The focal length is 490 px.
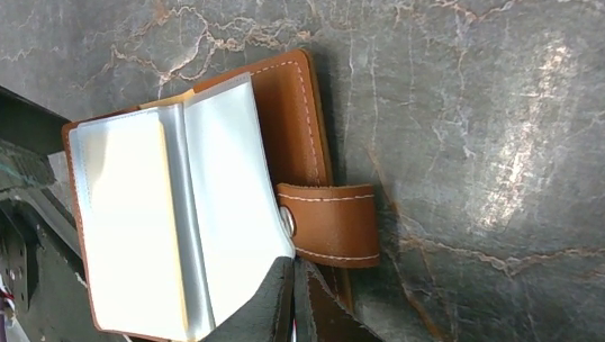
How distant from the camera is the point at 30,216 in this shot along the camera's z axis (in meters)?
0.363

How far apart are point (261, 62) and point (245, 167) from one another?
1.28 inches

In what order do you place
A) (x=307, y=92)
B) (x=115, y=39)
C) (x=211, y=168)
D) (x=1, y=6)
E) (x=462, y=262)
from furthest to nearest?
1. (x=1, y=6)
2. (x=115, y=39)
3. (x=211, y=168)
4. (x=307, y=92)
5. (x=462, y=262)

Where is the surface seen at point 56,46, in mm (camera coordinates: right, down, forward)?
(-145, -73, 291)

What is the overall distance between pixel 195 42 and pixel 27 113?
0.103 metres

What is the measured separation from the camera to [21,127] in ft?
0.772

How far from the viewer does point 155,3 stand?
207mm

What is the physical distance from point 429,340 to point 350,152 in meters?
0.056

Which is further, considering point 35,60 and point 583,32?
point 35,60

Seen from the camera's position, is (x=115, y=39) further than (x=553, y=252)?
Yes

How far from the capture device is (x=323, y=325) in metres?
0.088

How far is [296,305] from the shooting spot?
0.343ft

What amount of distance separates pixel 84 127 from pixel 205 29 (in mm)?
77

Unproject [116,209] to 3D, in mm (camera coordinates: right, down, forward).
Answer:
(-80, 17, 207)

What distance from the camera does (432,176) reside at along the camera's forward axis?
122mm

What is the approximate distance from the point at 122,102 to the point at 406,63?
0.161 metres

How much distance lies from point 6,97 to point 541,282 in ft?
0.774

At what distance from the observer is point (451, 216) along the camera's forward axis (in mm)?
119

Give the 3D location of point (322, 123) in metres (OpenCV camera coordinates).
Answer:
(0.006, -0.014, 0.142)

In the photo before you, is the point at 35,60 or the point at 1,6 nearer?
the point at 35,60

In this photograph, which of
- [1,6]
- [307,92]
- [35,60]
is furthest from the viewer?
[1,6]

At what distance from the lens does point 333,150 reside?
0.474ft

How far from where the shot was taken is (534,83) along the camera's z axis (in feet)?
0.339
